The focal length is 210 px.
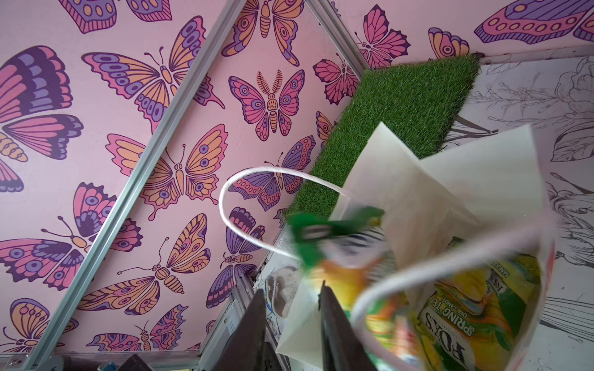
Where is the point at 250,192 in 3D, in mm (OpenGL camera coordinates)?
(-120, -29, -608)

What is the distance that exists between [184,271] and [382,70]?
29.93 inches

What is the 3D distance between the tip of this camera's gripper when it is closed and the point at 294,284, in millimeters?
455

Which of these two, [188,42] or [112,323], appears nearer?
[188,42]

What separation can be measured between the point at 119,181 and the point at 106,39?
0.25 meters

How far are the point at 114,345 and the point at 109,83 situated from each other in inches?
23.89

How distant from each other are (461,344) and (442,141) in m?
0.31

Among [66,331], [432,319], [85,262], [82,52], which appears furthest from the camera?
[66,331]

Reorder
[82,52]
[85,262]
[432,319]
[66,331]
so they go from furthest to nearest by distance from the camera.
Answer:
[66,331] → [85,262] → [82,52] → [432,319]

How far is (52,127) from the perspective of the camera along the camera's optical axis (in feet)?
1.24

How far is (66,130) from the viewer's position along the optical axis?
15.23 inches

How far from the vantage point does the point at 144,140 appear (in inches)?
17.63

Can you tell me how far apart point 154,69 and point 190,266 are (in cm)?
46.2

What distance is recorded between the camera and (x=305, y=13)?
536 millimetres

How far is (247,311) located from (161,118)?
477 mm

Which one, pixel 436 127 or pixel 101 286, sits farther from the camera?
pixel 101 286

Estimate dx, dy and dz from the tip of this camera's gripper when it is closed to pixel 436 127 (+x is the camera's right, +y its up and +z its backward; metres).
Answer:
(0.289, 0.151, -0.323)

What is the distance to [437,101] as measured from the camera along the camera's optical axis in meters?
0.43

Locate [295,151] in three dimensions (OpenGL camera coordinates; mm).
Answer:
(11, 89, -644)

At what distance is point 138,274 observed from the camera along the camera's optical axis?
1.715 ft

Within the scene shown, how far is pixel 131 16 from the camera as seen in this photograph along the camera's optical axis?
382 mm

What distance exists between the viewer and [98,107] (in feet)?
1.31

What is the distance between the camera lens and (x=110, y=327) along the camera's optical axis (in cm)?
52.7

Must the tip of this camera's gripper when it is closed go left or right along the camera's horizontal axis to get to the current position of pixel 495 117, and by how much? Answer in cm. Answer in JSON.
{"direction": "right", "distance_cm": 35.0}

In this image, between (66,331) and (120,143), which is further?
(66,331)

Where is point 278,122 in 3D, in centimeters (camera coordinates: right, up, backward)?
(-3.6, 15.5, -58.7)

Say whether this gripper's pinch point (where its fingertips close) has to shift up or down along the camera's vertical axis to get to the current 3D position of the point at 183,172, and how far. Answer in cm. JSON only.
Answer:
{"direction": "up", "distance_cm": 7.1}
